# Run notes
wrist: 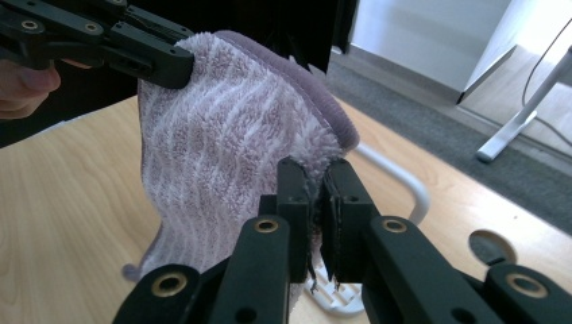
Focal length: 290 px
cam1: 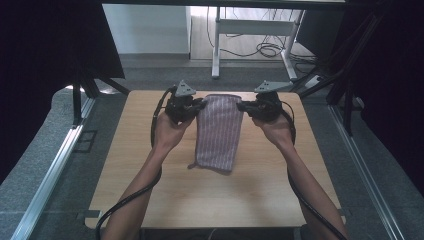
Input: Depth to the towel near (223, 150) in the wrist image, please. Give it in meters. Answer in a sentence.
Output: The depth is 0.141 meters.
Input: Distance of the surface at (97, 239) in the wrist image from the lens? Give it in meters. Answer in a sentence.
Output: The depth is 0.335 meters.
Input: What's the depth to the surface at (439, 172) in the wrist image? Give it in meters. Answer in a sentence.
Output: The depth is 0.410 meters.
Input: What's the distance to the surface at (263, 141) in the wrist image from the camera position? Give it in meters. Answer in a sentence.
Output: It's roughly 0.121 meters from the lens.
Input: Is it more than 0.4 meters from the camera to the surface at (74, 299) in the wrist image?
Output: no
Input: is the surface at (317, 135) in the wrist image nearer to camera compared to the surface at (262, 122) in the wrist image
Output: yes
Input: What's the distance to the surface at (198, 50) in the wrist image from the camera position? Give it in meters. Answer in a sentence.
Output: That's 0.161 meters.
